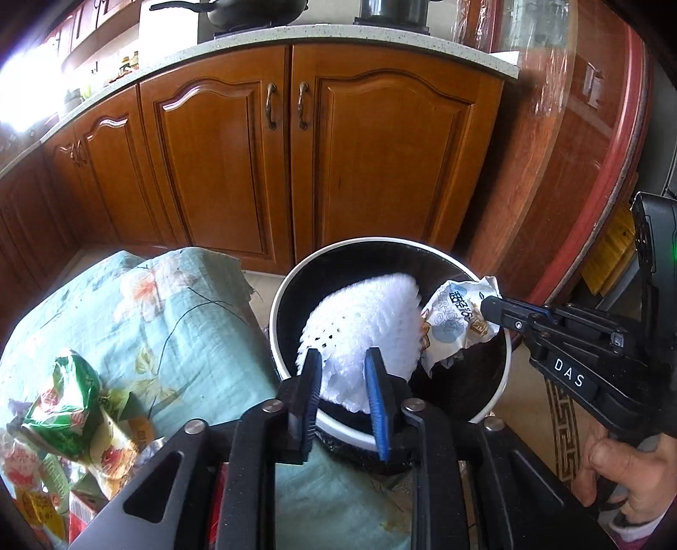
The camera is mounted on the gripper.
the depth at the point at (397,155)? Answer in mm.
451
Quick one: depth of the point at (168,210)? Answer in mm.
609
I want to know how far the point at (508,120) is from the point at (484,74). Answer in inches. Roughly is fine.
7
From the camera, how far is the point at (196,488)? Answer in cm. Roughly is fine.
4
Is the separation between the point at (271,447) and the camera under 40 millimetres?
no
